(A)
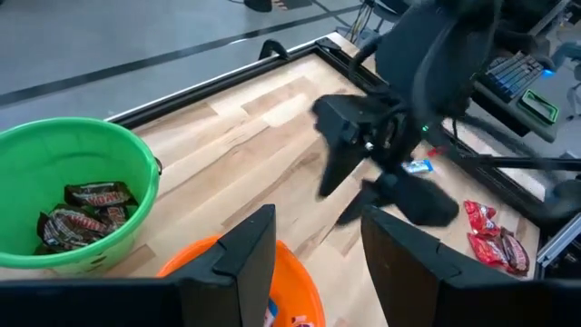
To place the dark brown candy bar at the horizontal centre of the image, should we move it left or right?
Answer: Right.
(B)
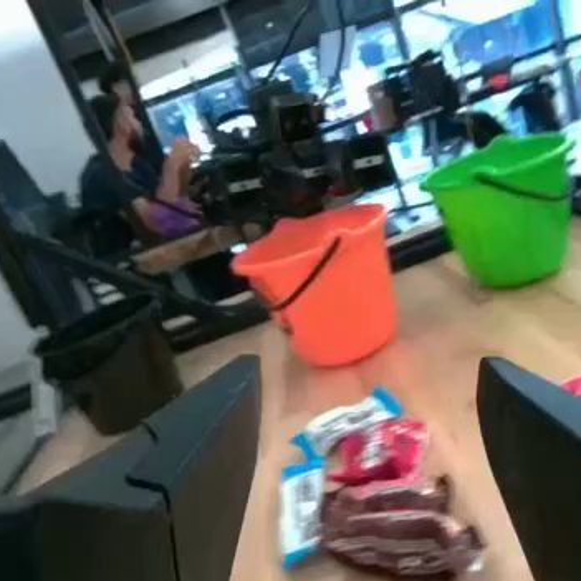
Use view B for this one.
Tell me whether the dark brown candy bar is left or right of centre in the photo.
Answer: Right.
